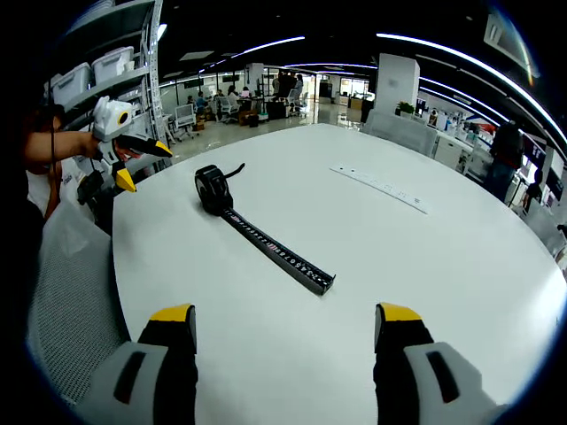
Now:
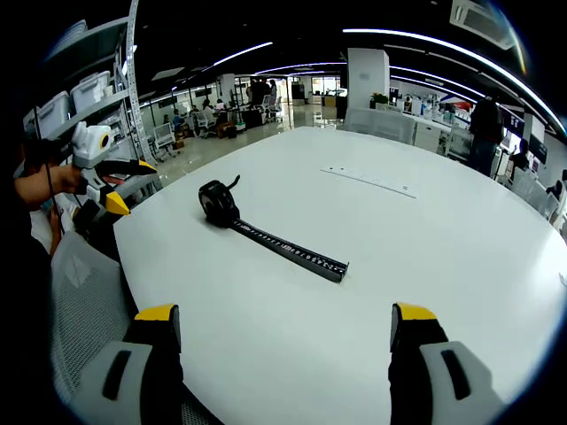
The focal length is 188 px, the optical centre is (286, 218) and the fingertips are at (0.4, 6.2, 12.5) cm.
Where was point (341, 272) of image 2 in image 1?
[324, 284]
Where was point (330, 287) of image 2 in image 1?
[311, 298]
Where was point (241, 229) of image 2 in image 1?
[231, 220]
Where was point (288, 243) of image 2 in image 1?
[275, 241]
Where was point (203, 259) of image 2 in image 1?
[186, 245]
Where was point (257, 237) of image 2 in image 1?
[245, 231]
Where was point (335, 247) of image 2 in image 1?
[325, 255]
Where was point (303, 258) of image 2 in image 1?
[287, 262]
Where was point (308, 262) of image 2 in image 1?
[291, 267]
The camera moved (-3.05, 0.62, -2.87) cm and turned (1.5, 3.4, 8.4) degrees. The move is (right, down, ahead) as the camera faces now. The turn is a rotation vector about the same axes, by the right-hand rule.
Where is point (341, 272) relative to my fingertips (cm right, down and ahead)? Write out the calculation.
In image 1: (324, 284)
Lens distortion: small
With the camera's turn undone = (324, 284) rotated by (-1.5, -3.4, -8.4) degrees = (322, 283)
Parallax in x = 322 - 341 = -19 px
Pixels from centre = 322 - 286 = 36 px
Depth = (focal length * move right - pixels from centre * move ahead) / parallax = (188 * (-3.05) - 36 * (-2.87)) / (-19) = (-573.4 - (-103.32)) / (-19) = -470.08 / (-19) = 24.7 cm
Right of the camera ≈ 7.7 cm
Down from the camera ≈ 7.5 cm
From the fingertips = (right, down, depth) - fingertips = (7.7, 7.5, 24.7) - (0.4, 6.2, 12.5) = (7.3, 1.3, 12.2) cm
Between the fingers? no
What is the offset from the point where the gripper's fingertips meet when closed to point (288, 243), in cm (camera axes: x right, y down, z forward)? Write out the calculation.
In image 1: (275, 241)
Lens distortion: small
With the camera's turn undone = (275, 241) rotated by (-1.5, -3.4, -8.4) degrees = (268, 248)
Parallax in x = 268 - 288 = -20 px
Pixels from centre = 268 - 286 = -18 px
Depth = (focal length * move right - pixels from centre * move ahead) / parallax = (188 * (-3.05) - (-18) * (-2.87)) / (-20) = (-573.4 - 51.66) / (-20) = -625.06 / (-20) = 31.3 cm
Right of the camera = (x - centre x) * depth / focal length = (288 - 286) * 31.3 / 188 = 0.3 cm
Down from the camera = (y - centre y) * depth / focal length = (243 - 218) * 31.3 / 188 = 4.2 cm
From the fingertips = (right, down, depth) - fingertips = (0.3, 4.2, 31.3) - (0.4, 6.2, 12.5) = (-0.1, -2.0, 18.8) cm
Between the fingers? no
